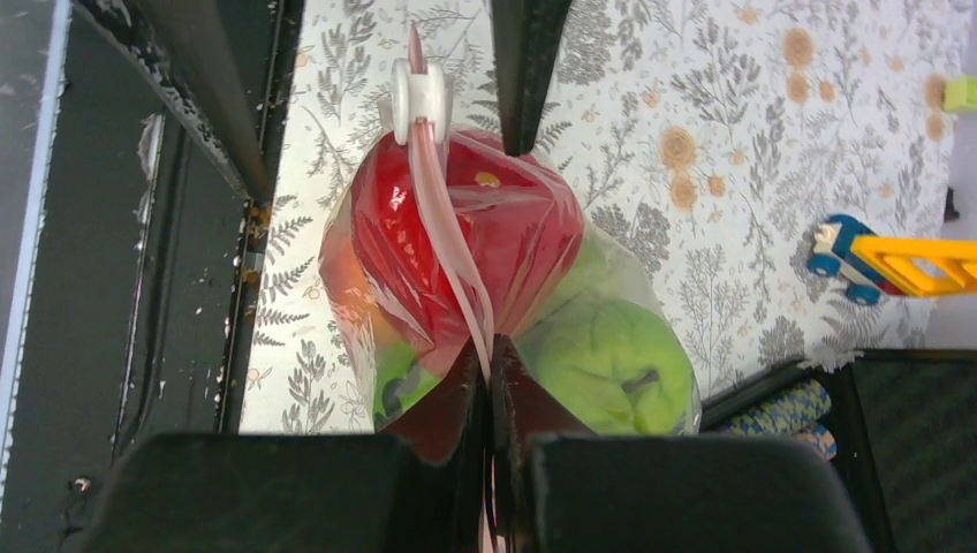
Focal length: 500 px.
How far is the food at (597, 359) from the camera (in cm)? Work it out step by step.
Real size ≈ 6.7 cm
Edge pixels: (547, 336), (689, 401)
Apparent size = √((689 − 547)² + (401 − 336)²) = 156 px
Distance from the camera = focal length × real size / apparent size = 500 × 6.7 / 156 = 21.5 cm
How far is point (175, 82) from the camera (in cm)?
9.5
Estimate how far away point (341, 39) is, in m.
0.377
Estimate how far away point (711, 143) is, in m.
0.475
